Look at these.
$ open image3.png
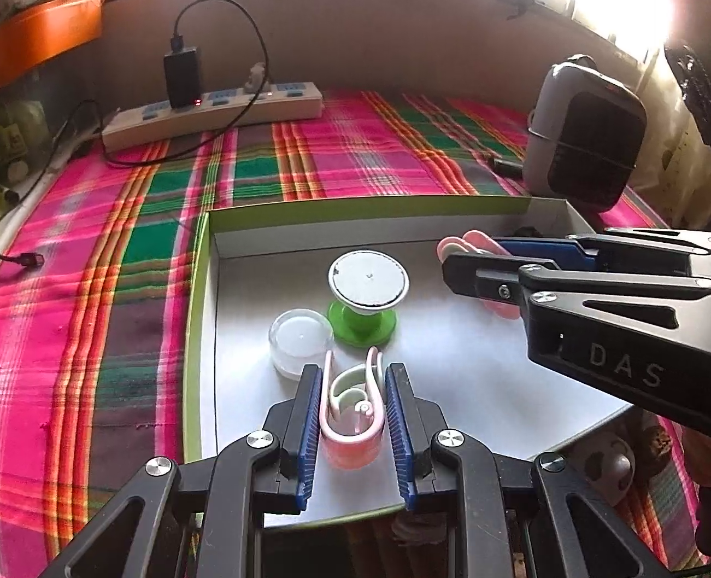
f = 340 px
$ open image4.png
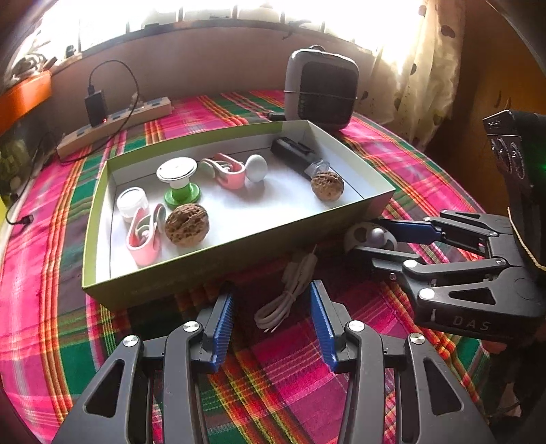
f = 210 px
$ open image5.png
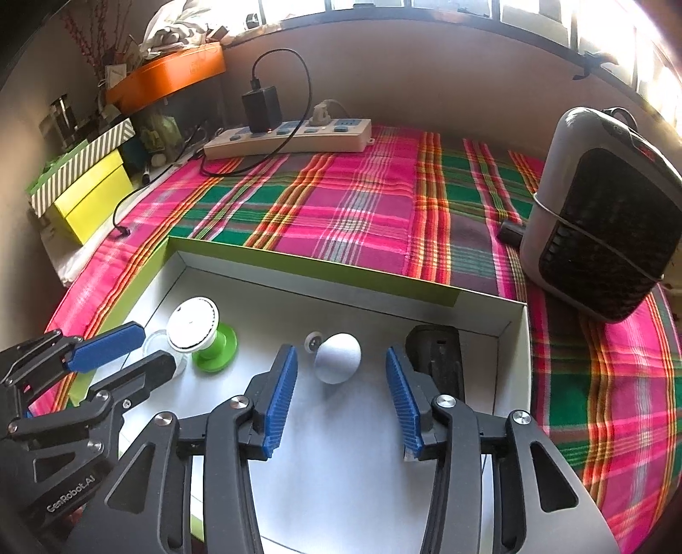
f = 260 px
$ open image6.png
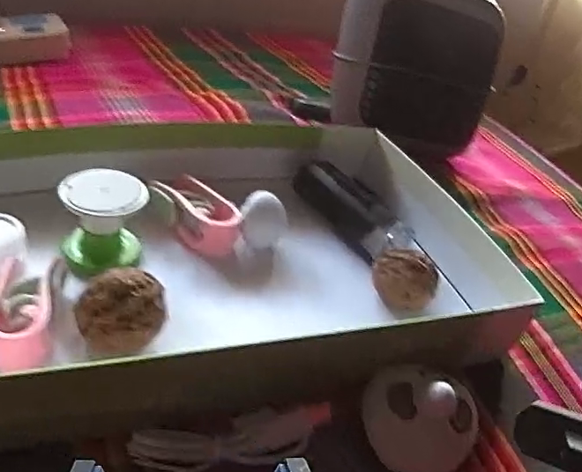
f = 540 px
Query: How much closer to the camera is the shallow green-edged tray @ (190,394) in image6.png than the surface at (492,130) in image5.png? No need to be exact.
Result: 6 in
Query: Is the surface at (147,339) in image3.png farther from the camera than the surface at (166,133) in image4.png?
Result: No
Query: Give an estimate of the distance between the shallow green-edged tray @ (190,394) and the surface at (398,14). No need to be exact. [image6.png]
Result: 11 in
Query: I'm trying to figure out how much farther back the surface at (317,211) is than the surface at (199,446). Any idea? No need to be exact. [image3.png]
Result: 3 in
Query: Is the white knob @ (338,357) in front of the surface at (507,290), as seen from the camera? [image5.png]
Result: Yes
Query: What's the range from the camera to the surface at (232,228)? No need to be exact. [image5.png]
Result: 9 in
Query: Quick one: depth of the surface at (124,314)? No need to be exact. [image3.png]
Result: 6 in
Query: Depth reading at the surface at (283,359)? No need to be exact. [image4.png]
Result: 4 in
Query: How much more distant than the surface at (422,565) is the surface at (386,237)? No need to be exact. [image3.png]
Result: 4 in
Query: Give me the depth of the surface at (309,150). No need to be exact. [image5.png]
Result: 12 in
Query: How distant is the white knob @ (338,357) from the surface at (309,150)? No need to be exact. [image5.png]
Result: 11 in
